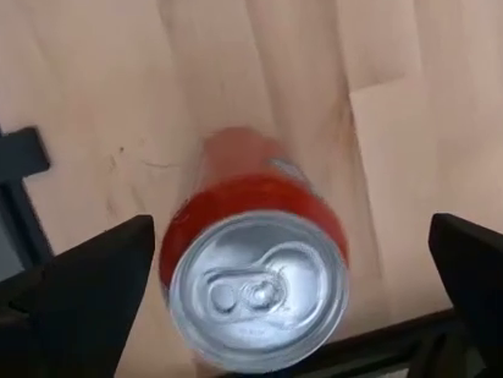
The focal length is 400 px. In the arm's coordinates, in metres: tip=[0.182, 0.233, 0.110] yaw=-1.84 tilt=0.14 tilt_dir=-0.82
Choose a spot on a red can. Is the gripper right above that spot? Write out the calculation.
Red can: pixel (253, 258)
Going straight down, the gripper lands at: (292, 215)
Gap right in the picture ~ -0.012 m
Gap up in the picture ~ -0.013 m
Picture right, in the arm's axes = (cos(yaw), sin(yaw)) = (cos(-1.84), sin(-1.84)) = (-0.266, -0.964)
Picture up, in the arm's axes = (-sin(yaw), cos(yaw)) = (0.964, -0.266)
Move = gap right * picture right + gap up * picture up = -0.012 * (-0.266, -0.964) + (-0.013) * (0.964, -0.266) = (-0.009, 0.015) m
New position = tip + move = (0.182, 0.233) + (-0.009, 0.015) = (0.173, 0.248) m
Length of the move = sqrt((-0.009)**2 + 0.015**2) = 0.017 m
Lined up (within 0.02 m)? 0.017 < 0.02, so yes
